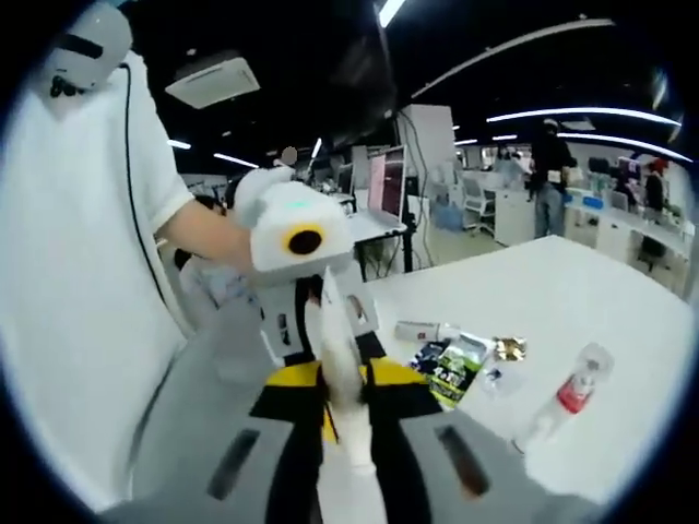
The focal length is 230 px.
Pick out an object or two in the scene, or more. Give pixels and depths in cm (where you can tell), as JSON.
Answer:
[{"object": "small white tube", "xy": [419, 330], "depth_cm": 38.3}, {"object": "white shirt", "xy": [76, 273]}, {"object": "bottle", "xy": [568, 395]}, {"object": "sachets", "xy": [459, 366], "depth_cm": 31.0}]

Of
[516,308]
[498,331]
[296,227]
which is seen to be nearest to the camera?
[296,227]

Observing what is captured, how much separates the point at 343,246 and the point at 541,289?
58.4 cm

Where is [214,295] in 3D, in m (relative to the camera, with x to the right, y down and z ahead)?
(-0.476, 0.125, 0.713)

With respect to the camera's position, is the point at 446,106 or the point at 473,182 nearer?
the point at 473,182

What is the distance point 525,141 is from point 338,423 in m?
5.38

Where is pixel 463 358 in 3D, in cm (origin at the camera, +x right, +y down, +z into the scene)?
(19.4, 16.5, 32.3)

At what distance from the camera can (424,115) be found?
3.87 meters

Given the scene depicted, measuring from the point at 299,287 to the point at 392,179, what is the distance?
59.2 cm

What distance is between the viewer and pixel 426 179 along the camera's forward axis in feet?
13.80

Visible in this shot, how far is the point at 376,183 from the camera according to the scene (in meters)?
0.82

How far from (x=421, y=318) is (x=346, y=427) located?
38.8 centimetres

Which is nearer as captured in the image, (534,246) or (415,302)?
(415,302)

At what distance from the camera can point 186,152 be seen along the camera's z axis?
3560 millimetres

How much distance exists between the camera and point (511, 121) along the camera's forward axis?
319.6 centimetres

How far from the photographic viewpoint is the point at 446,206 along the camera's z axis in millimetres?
3426

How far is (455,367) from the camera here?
310 millimetres

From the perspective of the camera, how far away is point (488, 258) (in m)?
0.67
